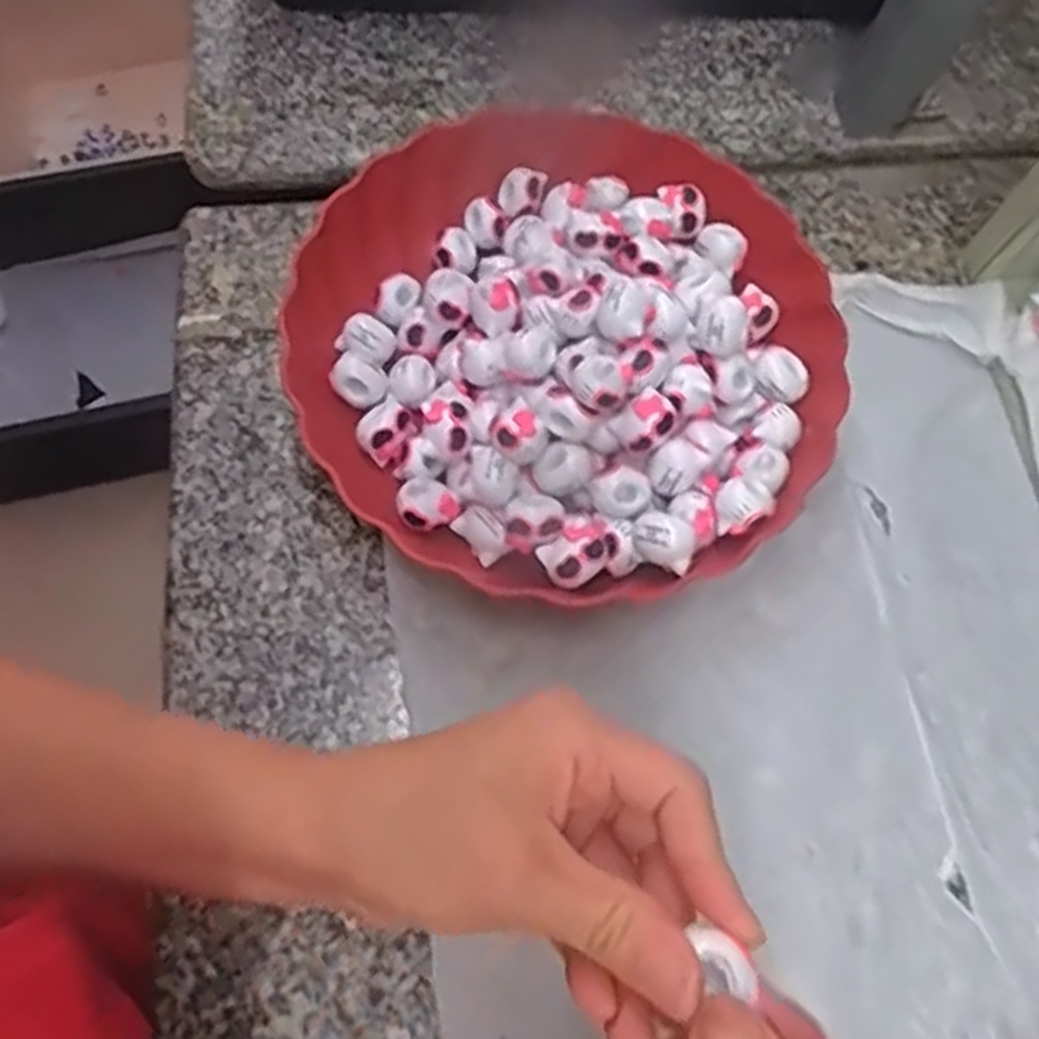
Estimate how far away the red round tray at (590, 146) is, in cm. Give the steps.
Edges: (280, 355), (847, 355)
True size ≈ 25.8 cm
Size in the image = 847 - 280 = 567 px
Focal length ≈ 950 px
Distance from the camera = focal length · true size / size in the image = 950 · 25.8 / 567 = 43.2 cm
